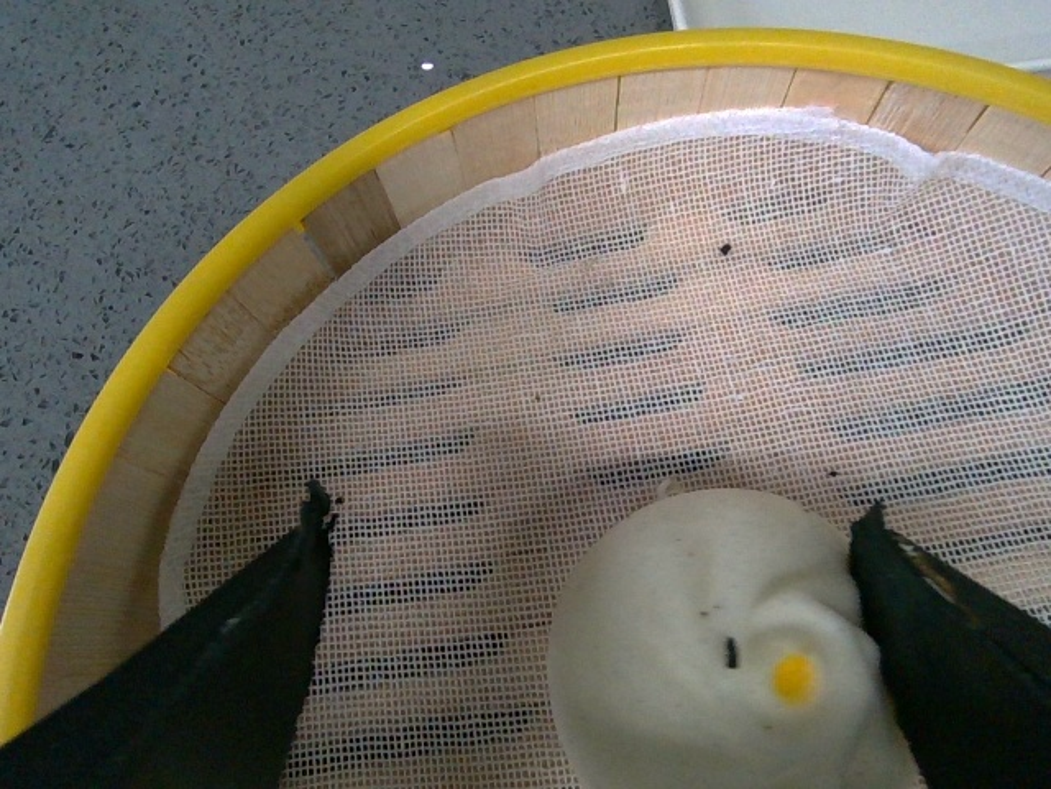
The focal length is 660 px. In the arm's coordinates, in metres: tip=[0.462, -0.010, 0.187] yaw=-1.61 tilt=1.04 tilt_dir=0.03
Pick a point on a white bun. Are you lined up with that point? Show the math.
White bun: pixel (739, 643)
Where the gripper would land if lowered vertically: (582, 542)
Gap right in the picture: about 0.020 m
Gap up in the picture: about -0.017 m
Picture right, in the arm's axes = (cos(yaw), sin(yaw)) = (cos(-1.61), sin(-1.61)) = (-0.039, -0.999)
Picture up, in the arm's axes = (-sin(yaw), cos(yaw)) = (0.999, -0.039)
Move = gap right * picture right + gap up * picture up = 0.020 * (-0.039, -0.999) + (-0.017) * (0.999, -0.039) = (-0.018, -0.019) m
Goal = tip + move = (0.462, -0.010) + (-0.018, -0.019) = (0.444, -0.029) m
Distance to move = sqrt((-0.018)^2 + (-0.019)^2) = 0.026 m
Lined up (within 0.02 m)? 0.026 >= 0.02, so no
